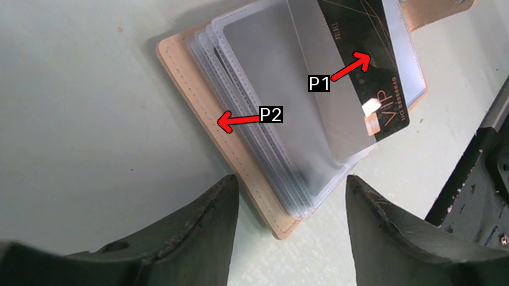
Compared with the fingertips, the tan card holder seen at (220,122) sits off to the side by 31 mm left.
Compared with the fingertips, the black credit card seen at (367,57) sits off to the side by 39 mm right.
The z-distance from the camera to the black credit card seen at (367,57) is 171 mm.
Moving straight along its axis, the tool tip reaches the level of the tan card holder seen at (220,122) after 17 mm.
